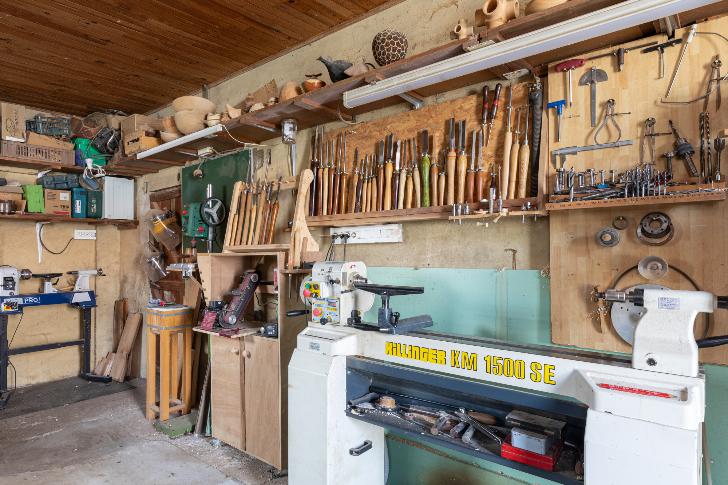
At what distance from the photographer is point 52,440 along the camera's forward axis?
126 inches

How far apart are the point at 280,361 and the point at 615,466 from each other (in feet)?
6.13

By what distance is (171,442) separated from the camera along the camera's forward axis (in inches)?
123

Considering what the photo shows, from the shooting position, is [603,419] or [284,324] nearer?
[603,419]

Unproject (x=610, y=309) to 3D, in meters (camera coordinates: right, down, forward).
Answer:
(1.01, 0.28, 1.78)

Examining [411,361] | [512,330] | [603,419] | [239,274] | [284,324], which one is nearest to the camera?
[603,419]

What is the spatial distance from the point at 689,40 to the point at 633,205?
0.65 m

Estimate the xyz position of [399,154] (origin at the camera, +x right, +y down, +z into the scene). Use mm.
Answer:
(205, -501, 2465)

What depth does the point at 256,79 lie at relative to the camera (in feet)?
11.5

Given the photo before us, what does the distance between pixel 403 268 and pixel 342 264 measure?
545 mm

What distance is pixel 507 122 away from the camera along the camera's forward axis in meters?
2.10

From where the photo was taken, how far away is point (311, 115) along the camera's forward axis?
111 inches

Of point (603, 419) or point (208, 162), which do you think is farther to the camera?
point (208, 162)

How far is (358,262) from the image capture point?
7.16ft

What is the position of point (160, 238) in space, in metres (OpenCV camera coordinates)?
(-2.00, -0.04, 4.24)

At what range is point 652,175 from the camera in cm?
163

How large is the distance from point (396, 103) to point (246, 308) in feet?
6.32

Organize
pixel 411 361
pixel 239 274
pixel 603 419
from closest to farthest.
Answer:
pixel 603 419
pixel 411 361
pixel 239 274

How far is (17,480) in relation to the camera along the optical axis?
8.67 ft

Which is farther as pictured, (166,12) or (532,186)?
(166,12)

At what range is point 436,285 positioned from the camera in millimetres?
2385

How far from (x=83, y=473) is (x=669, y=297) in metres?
3.30

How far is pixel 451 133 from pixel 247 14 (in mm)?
1590
